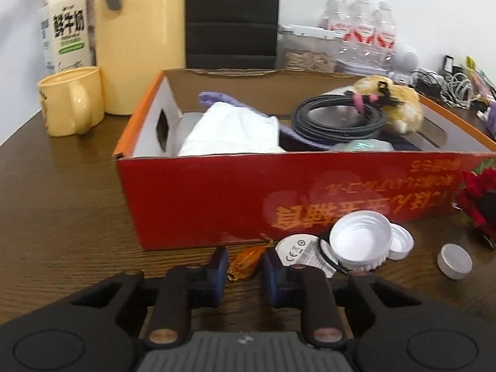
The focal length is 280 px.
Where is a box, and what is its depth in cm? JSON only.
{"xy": [286, 189], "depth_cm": 15.9}
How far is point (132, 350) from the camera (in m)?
0.051
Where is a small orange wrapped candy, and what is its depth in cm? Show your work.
Pixel: (247, 259)
Edge pixels: (233, 281), (255, 246)
Size in pixels = √((255 - 233)² + (281 - 246)²) = 41 px
True size ≈ 2.5 cm
Distance = focal length × true size / size in pixels = 280 × 2.5 / 41 = 17.1 cm
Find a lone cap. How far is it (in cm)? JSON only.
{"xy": [454, 261], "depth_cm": 16.0}
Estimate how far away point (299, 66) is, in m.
0.494
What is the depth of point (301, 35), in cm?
45.4
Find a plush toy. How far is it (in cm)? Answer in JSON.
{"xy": [397, 110], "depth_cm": 24.6}
